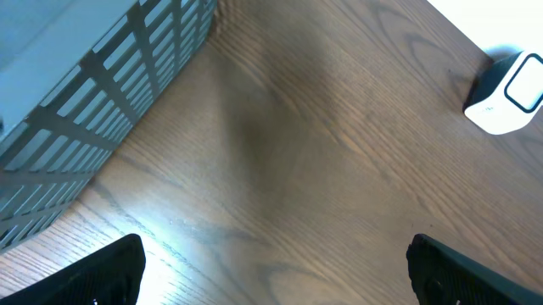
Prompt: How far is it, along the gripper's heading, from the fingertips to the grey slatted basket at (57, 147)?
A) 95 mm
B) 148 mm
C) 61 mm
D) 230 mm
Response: A

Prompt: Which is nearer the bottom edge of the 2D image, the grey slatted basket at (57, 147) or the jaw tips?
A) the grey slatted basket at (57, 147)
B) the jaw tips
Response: B

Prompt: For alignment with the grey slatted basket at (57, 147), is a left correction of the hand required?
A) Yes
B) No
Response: A

